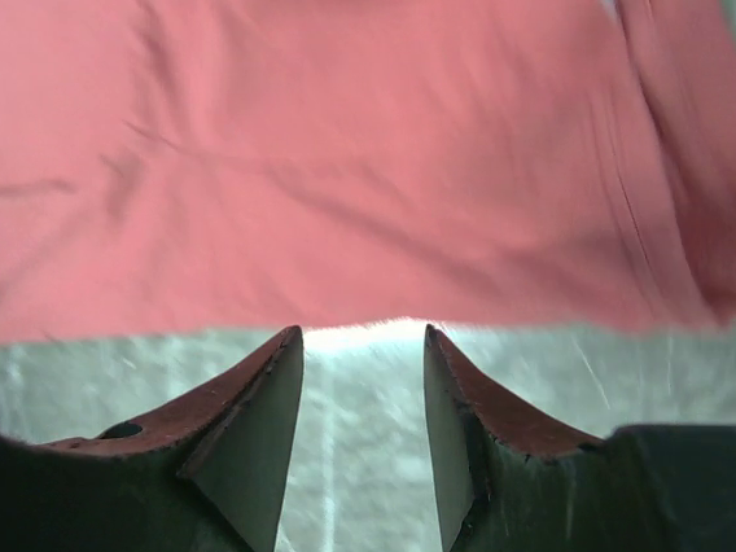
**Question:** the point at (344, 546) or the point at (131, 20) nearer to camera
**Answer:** Going with the point at (131, 20).

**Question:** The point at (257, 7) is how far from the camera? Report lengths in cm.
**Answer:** Looks like 21.6 cm.

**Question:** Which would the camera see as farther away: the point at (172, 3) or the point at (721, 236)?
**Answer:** The point at (172, 3) is the farther one.

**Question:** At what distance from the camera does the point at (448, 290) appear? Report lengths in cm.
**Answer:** 21.8 cm, roughly.

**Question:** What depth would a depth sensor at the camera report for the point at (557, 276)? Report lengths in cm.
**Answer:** Its depth is about 19.8 cm.

